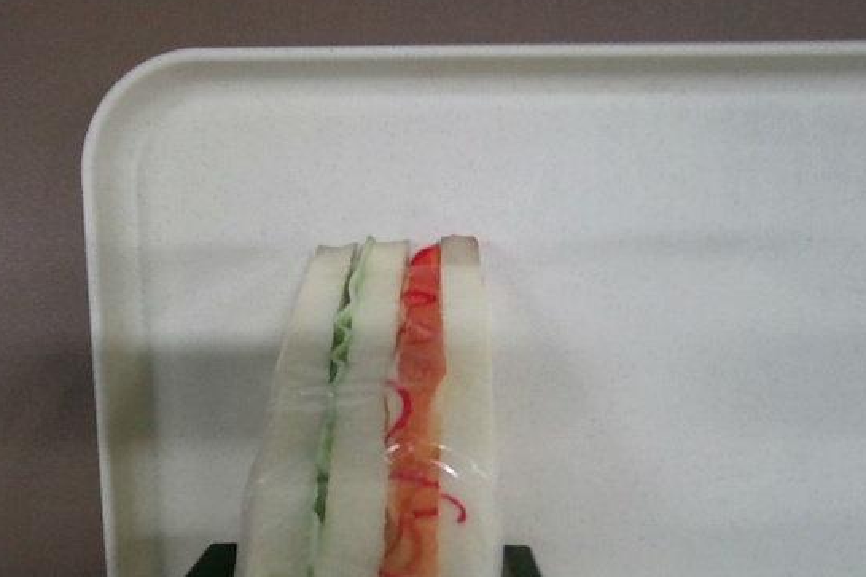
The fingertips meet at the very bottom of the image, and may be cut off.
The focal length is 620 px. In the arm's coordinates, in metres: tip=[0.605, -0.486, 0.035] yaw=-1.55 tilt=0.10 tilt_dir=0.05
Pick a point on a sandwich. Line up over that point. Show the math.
Sandwich: at (376, 488)
Spot straight below the gripper: (373, 566)
Offset right in the picture ≈ 0.004 m
Offset up in the picture ≈ 0.030 m
Picture right, in the arm's axes = (cos(yaw), sin(yaw)) = (cos(-1.55), sin(-1.55)) = (0.021, -1.000)
Picture up, in the arm's axes = (-sin(yaw), cos(yaw)) = (1.000, 0.021)
Move = offset right · picture right + offset up · picture up = 0.004 · (0.021, -1.000) + 0.030 · (1.000, 0.021) = (0.030, -0.003) m
Target = tip + move = (0.605, -0.486) + (0.030, -0.003) = (0.635, -0.489) m
Distance to move = √(0.030² + (-0.003)²) = 0.030 m
Lined up to begin with (within 0.02 m)? 0.030 ≥ 0.02, so no
